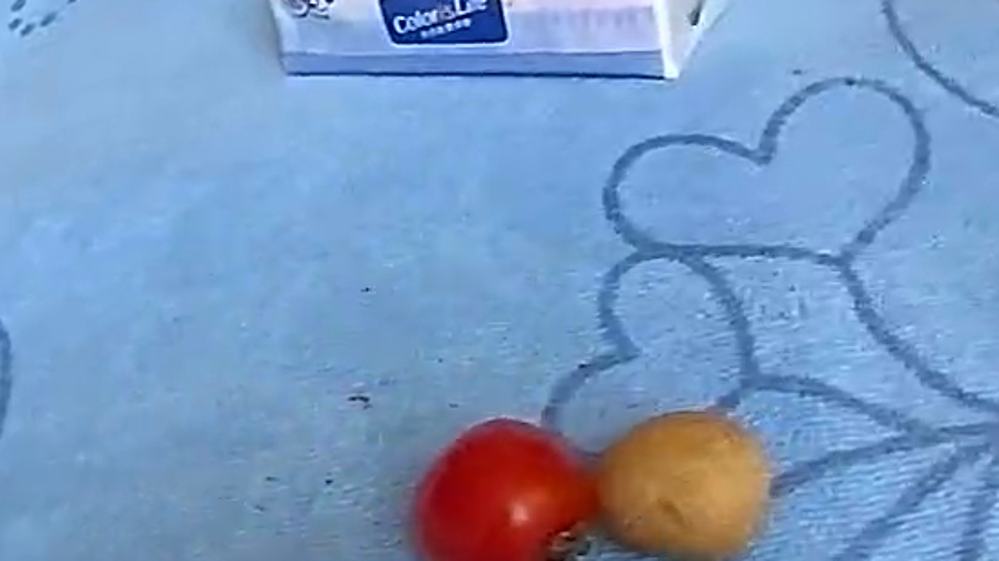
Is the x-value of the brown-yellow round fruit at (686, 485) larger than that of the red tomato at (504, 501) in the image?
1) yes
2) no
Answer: 1) yes
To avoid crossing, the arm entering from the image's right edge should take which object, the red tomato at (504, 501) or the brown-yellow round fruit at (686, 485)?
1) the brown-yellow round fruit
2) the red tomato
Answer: 1) the brown-yellow round fruit
